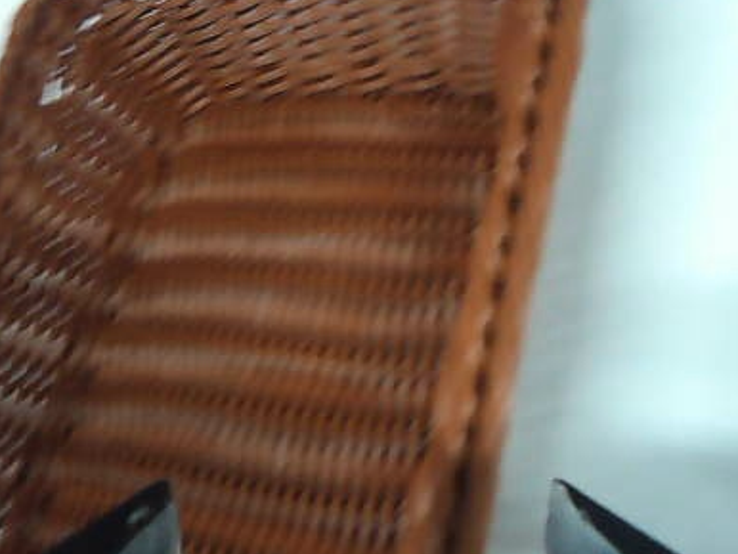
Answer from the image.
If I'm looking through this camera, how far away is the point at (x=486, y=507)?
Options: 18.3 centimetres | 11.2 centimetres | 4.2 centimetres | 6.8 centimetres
18.3 centimetres

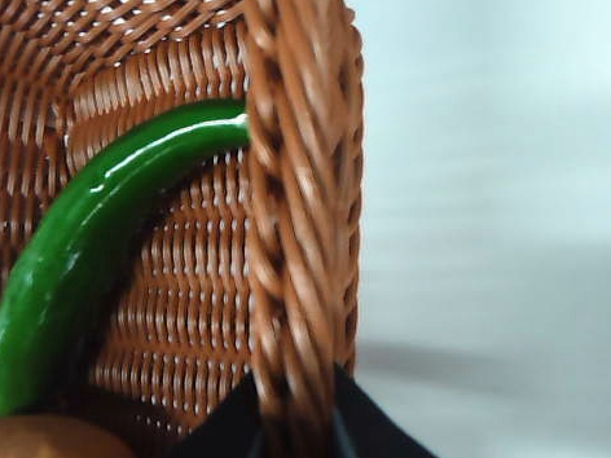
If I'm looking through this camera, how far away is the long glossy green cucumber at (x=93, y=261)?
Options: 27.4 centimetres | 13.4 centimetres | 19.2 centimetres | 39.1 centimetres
19.2 centimetres

